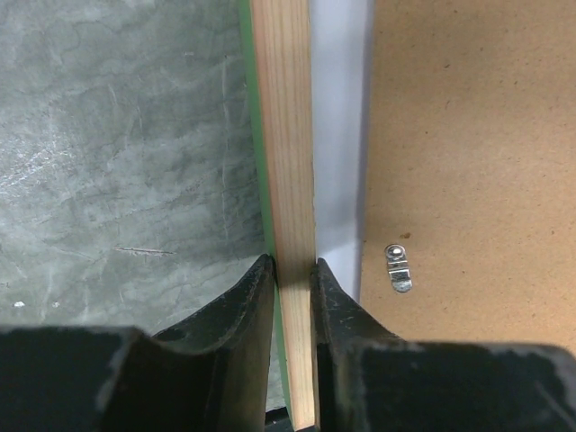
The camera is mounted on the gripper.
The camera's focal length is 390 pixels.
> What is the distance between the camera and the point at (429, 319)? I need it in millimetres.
214 mm
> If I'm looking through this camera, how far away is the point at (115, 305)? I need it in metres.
0.152 m
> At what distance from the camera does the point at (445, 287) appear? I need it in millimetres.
205 mm
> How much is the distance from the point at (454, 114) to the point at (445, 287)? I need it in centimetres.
9.8 cm
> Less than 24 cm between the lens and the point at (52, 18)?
yes
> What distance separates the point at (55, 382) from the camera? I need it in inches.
1.3 in
